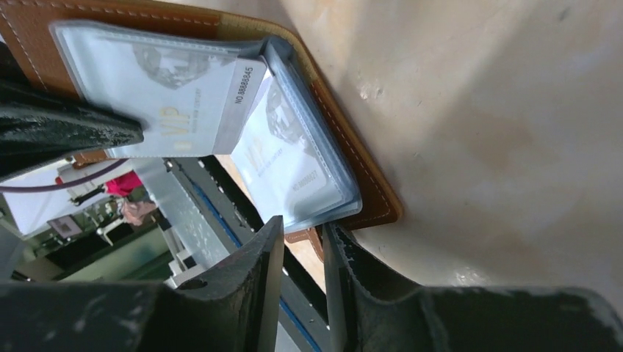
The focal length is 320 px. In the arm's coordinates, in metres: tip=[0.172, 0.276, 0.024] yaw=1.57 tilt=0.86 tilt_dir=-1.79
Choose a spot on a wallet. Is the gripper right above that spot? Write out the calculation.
Wallet: pixel (167, 18)
Where the gripper would land: (303, 221)
Offset right in the picture ≈ -0.036 m
Offset up in the picture ≈ 0.086 m
Picture right, in the arm's axes = (cos(yaw), sin(yaw)) = (cos(1.57), sin(1.57)) = (0.001, 1.000)
Picture up, in the arm's axes = (-sin(yaw), cos(yaw)) = (-1.000, 0.001)
Move = offset right · picture right + offset up · picture up = -0.036 · (0.001, 1.000) + 0.086 · (-1.000, 0.001) = (-0.086, -0.036) m
Target = tip + move = (0.172, 0.276) + (-0.086, -0.036) = (0.086, 0.240) m
Distance to move = √((-0.086)² + (-0.036)²) = 0.093 m
Lined up (within 0.02 m)? 0.093 ≥ 0.02, so no
